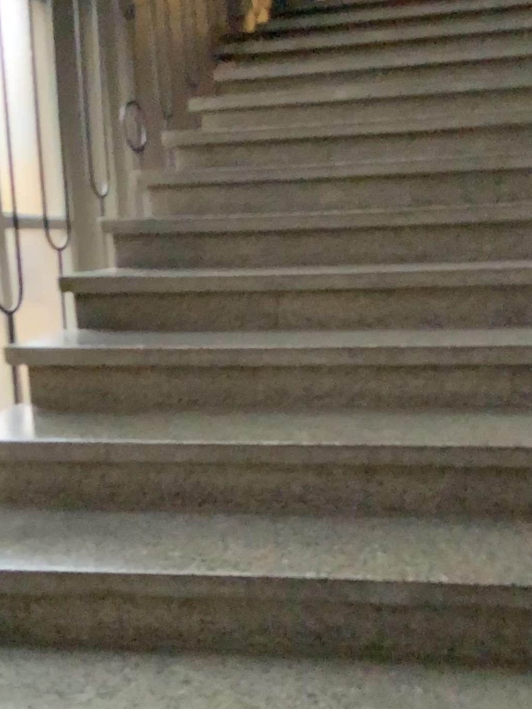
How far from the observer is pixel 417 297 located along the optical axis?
222 cm

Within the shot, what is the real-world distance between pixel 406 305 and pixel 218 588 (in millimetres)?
1076

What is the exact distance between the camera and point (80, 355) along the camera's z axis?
207 centimetres

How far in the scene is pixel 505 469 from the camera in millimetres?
1585

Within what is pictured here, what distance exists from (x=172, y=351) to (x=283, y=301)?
405 mm

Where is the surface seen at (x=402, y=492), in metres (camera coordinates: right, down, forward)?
(0.28, 0.28, 1.62)

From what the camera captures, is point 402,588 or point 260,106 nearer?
point 402,588

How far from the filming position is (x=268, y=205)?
2.70 metres

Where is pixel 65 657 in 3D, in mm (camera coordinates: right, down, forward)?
(-365, 551, 1443)

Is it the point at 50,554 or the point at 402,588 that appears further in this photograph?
the point at 50,554

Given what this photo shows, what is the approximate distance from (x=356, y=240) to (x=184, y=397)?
83 centimetres

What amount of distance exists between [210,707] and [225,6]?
12.0 ft

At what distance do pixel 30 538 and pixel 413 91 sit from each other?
8.44 feet

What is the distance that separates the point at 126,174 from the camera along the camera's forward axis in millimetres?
2821

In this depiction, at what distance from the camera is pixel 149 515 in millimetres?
1693

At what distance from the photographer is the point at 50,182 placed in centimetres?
339

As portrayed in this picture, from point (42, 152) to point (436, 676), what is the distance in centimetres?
279

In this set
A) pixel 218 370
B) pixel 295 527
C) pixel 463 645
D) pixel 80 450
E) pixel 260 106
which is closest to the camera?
pixel 463 645

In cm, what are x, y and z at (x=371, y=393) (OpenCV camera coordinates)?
(26, 9, 192)

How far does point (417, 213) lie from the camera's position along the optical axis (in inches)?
100

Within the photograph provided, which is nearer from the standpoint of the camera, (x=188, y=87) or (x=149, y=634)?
(x=149, y=634)

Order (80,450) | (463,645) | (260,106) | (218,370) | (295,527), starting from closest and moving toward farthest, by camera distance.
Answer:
(463,645)
(295,527)
(80,450)
(218,370)
(260,106)

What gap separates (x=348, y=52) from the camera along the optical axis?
12.7ft
